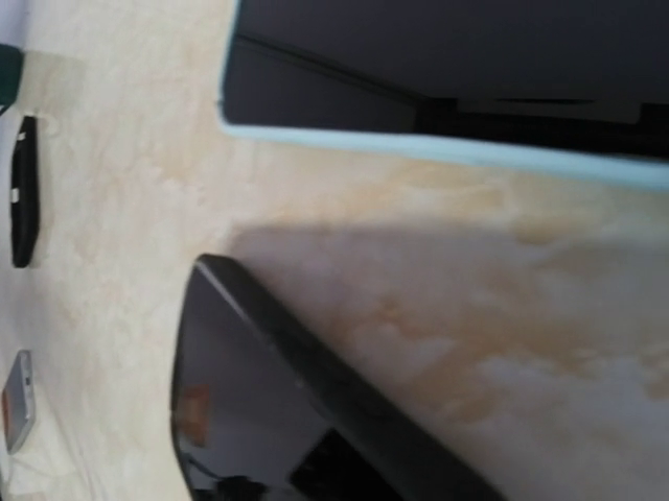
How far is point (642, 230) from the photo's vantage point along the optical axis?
8.2 cm

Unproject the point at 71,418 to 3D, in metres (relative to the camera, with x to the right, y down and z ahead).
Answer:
(-0.176, 0.114, 0.334)

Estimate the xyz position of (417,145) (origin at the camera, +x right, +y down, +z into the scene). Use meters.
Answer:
(0.018, -0.021, 0.106)

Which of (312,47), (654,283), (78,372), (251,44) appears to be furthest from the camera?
(78,372)

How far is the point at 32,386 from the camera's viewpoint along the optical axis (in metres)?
0.440

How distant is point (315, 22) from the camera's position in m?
0.133

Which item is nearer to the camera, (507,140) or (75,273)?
(507,140)

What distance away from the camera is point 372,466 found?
0.325ft

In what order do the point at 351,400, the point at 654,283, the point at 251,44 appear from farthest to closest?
the point at 251,44 > the point at 351,400 > the point at 654,283

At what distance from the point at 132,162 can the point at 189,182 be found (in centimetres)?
7.2

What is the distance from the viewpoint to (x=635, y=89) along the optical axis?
0.073m

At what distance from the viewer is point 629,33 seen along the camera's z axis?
0.073m

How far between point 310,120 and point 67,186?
300 mm

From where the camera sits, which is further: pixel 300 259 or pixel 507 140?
pixel 300 259

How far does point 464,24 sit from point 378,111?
0.087ft

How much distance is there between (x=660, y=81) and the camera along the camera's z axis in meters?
0.070

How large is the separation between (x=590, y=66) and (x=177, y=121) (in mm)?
181

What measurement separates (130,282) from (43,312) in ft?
0.698

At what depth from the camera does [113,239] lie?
0.276 m

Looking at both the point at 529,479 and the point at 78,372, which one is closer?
the point at 529,479

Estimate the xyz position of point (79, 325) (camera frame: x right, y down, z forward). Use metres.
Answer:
(-0.159, 0.047, 0.320)

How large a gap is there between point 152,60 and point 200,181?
0.309 feet

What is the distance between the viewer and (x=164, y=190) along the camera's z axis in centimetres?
22.6
